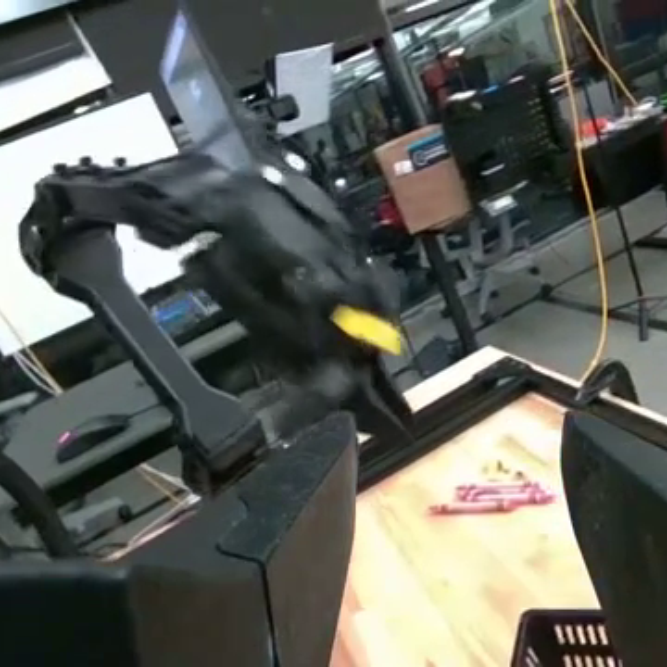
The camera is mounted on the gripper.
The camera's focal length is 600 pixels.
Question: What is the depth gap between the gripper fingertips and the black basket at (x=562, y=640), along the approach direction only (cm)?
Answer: 19.4 cm

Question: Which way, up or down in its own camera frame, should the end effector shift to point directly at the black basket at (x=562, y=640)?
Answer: down

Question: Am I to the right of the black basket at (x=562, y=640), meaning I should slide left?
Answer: no

